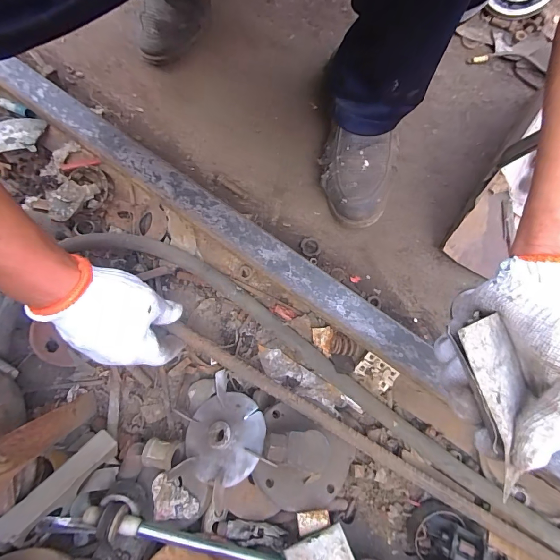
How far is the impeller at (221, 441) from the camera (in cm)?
37.6
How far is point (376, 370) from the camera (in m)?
0.398
